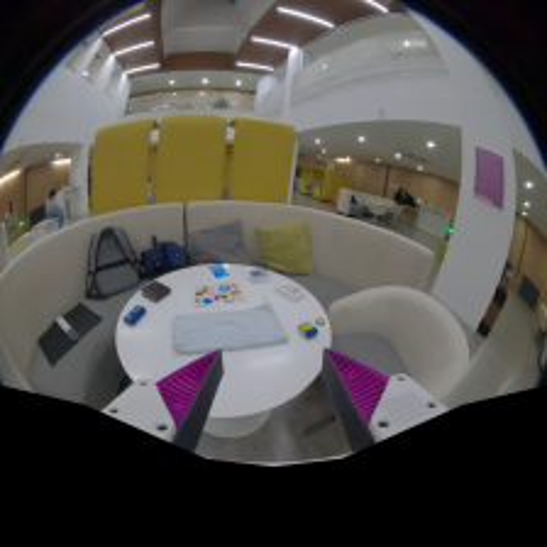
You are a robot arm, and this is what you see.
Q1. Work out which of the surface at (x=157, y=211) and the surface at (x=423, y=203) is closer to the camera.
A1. The surface at (x=157, y=211).

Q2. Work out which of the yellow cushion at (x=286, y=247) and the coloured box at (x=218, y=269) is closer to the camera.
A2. The coloured box.

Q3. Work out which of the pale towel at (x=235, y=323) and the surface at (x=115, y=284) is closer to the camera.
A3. The pale towel at (x=235, y=323).

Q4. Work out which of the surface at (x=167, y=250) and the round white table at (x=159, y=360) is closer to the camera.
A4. The round white table at (x=159, y=360).

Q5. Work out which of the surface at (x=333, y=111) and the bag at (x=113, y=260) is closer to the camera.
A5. The bag at (x=113, y=260).

